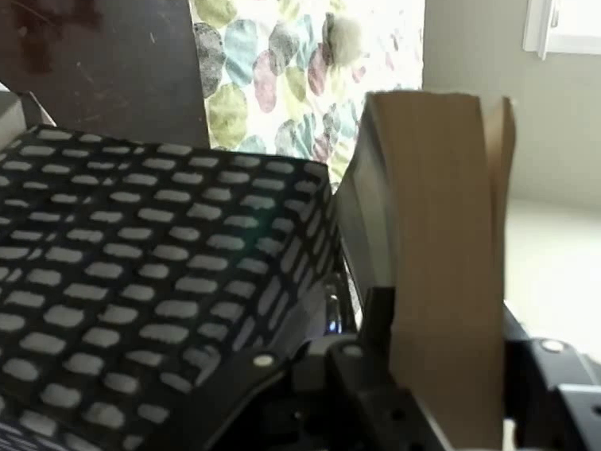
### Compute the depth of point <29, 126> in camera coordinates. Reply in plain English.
Point <29, 126> sits about 25.1 cm away.

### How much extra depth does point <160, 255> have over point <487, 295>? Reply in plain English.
4.7 cm.

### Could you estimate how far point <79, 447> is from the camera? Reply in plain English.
Roughly 13.7 cm.

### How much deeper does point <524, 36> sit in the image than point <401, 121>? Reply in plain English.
Point <524, 36> is 270.2 cm farther back.

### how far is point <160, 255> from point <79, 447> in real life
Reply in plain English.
Roughly 6.0 cm.

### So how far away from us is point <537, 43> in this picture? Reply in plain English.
280.7 cm, roughly.

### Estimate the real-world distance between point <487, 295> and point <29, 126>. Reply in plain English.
Estimated: 20.5 cm.

